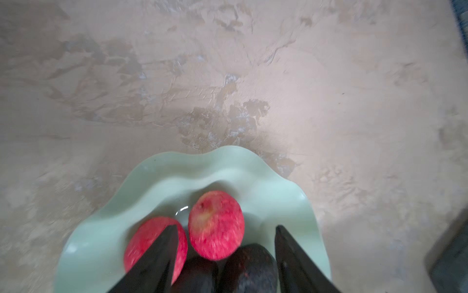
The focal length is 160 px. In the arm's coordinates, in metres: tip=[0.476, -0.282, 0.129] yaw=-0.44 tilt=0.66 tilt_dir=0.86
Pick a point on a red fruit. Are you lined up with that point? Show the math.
Red fruit: at (216, 226)
Spot straight below the gripper: (211, 213)
Offset right in the image ~ 0.005 m
Offset up in the image ~ -0.010 m
Image right, in the arm's axes = (cos(yaw), sin(yaw)) = (cos(-0.44), sin(-0.44)) = (0.905, -0.426)
Image up, in the arm's axes = (-sin(yaw), cos(yaw)) = (0.426, 0.905)
Move = offset right * image right + offset up * image up = 0.005 * (0.905, -0.426) + (-0.010) * (0.426, 0.905) = (0.000, -0.011) m
New position = tip + move = (0.476, -0.282) + (0.000, -0.011) = (0.476, -0.293) m
Distance to move = sqrt(0.000**2 + (-0.011)**2) = 0.011 m
Lined up (within 0.02 m)? 0.011 < 0.02, so yes
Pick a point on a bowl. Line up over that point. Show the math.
Bowl: at (276, 187)
Spot straight below the gripper: (211, 213)
Offset right in the image ~ 0.063 m
Offset up in the image ~ 0.020 m
Image right, in the arm's axes = (cos(yaw), sin(yaw)) = (cos(-0.44), sin(-0.44)) = (0.905, -0.426)
Image up, in the arm's axes = (-sin(yaw), cos(yaw)) = (0.426, 0.905)
Move = offset right * image right + offset up * image up = 0.063 * (0.905, -0.426) + 0.020 * (0.426, 0.905) = (0.066, -0.009) m
New position = tip + move = (0.476, -0.282) + (0.066, -0.009) = (0.542, -0.291) m
Distance to move = sqrt(0.066**2 + (-0.009)**2) = 0.067 m
Lined up before moving (within 0.02 m)? 0.067 >= 0.02, so no
